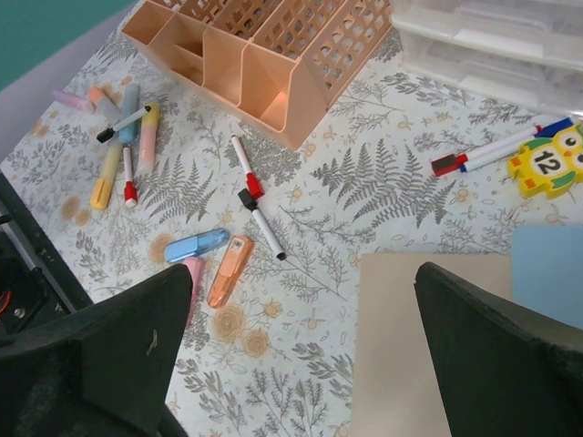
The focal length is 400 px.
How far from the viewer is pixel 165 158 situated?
1.876ft

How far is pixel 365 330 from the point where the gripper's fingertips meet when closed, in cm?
22.5

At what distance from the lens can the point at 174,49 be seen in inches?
22.22

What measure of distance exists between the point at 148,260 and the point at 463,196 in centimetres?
38.4

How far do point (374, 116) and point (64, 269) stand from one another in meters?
0.480

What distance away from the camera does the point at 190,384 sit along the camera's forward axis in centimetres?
42.0

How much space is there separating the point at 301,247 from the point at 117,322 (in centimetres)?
33.9

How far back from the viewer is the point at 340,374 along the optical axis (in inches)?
14.22

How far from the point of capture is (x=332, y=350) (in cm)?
37.2

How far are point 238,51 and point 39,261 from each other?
428 millimetres

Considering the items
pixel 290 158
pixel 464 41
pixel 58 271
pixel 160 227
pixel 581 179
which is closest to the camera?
pixel 581 179

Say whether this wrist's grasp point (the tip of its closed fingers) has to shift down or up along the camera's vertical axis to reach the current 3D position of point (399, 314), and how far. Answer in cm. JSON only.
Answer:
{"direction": "down", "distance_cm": 6.5}

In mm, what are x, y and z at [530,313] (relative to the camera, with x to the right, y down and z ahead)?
(57, 23, 92)

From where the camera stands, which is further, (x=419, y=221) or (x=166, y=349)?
(x=419, y=221)

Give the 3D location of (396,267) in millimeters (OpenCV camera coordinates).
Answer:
(98, 45, 362)

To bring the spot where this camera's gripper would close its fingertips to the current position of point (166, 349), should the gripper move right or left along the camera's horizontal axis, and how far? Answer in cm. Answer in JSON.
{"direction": "left", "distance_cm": 4.3}

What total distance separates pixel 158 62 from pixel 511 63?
469 mm

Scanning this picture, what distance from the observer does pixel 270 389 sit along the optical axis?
15.09 inches

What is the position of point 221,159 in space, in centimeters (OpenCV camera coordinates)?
(-9.2, -7.8, 52.7)

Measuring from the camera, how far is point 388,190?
1.348 ft

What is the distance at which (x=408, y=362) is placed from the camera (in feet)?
1.079

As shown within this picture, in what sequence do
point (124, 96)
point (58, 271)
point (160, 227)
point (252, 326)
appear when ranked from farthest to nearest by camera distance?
point (124, 96)
point (58, 271)
point (160, 227)
point (252, 326)

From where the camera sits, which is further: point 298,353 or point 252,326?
point 252,326

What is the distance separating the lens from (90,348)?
82mm

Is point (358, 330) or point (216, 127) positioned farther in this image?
point (216, 127)

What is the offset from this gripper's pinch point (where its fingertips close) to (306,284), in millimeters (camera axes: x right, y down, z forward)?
(11, 49, 260)

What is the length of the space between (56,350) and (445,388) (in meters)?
0.104
